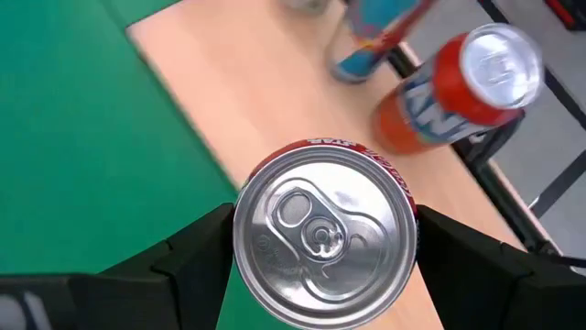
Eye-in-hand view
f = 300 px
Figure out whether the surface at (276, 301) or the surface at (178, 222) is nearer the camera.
the surface at (276, 301)
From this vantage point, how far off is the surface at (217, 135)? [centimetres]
about 24.7 cm
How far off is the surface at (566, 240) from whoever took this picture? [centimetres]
about 109.7 cm
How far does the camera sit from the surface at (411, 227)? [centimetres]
about 7.8 cm
